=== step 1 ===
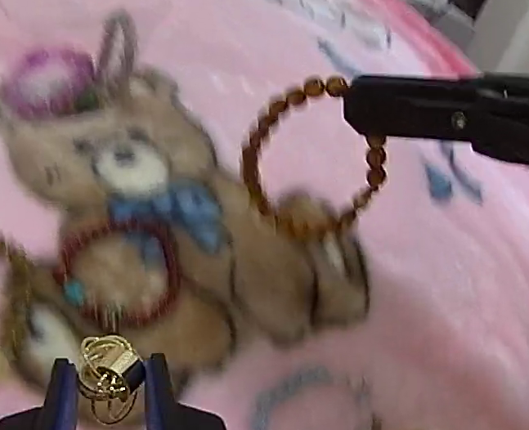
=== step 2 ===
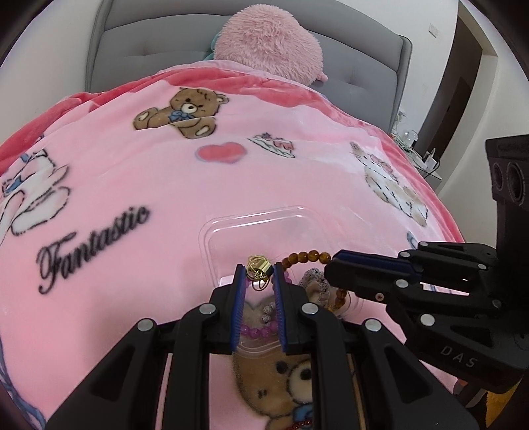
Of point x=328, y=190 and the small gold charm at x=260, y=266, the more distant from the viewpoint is point x=328, y=190.
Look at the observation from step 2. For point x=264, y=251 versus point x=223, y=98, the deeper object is point x=223, y=98.
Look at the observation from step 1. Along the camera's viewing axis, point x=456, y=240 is 34.3 cm out.
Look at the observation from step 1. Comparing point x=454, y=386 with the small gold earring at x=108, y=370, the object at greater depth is point x=454, y=386.
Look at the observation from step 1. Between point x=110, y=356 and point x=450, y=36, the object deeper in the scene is point x=450, y=36.
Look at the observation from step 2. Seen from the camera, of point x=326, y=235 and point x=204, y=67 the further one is point x=204, y=67.
